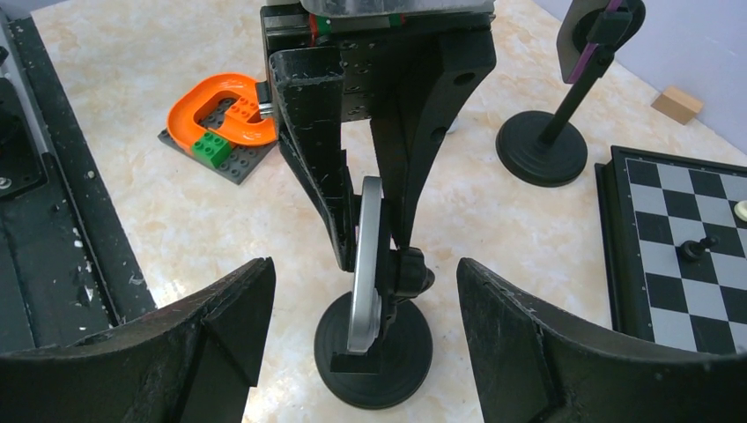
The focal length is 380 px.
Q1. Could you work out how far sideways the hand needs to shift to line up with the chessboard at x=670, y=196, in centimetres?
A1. Looks like 33.4 centimetres to the right.

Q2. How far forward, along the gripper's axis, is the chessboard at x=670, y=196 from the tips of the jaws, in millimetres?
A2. 203 millimetres more.

